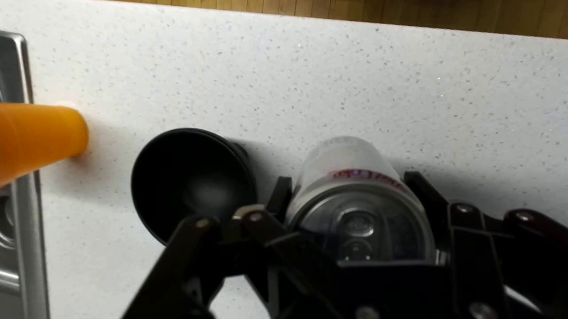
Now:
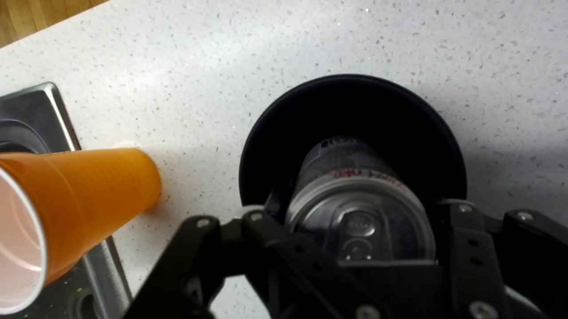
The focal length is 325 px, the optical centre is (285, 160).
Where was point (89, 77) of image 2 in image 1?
[54, 45]
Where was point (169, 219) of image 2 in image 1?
[87, 167]
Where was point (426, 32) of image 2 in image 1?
[285, 114]
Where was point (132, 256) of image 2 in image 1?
[50, 183]
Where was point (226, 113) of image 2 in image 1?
[149, 112]
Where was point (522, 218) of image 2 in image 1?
on the gripper
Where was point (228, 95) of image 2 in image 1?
[153, 101]
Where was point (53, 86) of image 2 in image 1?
[23, 39]
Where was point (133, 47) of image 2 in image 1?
[95, 39]
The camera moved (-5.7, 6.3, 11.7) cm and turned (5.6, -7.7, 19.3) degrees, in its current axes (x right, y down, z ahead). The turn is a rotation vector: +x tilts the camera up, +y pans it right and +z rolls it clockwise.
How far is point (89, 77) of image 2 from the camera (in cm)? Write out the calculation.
Same point in image 1: (54, 45)
Lens distortion: small
With the camera's turn undone = (54, 45) rotated by (-5.6, 7.7, -19.3) degrees = (100, 154)
Parallax in y = 154 - 77 = 77 px
Pixels from centre = 154 - 160 = -6 px
Depth = (focal length × move down - pixels from centre × move ahead) / parallax = (325 × 6.3 - (-6) × 11.7) / 77 = (2047.5 - (-70.2)) / 77 = 2117.7 / 77 = 27.5 cm
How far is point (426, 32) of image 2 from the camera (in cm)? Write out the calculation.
Same point in image 1: (285, 114)
Lens distortion: small
With the camera's turn undone = (285, 114) rotated by (-5.6, 7.7, -19.3) degrees = (318, 141)
Parallax in y = 141 - 32 = 109 px
Pixels from centre = 141 - 160 = -19 px
Depth = (focal length × move down - pixels from centre × move ahead) / parallax = (325 × 6.3 - (-19) × 11.7) / 109 = (2047.5 - (-222.3)) / 109 = 2269.8 / 109 = 20.8 cm
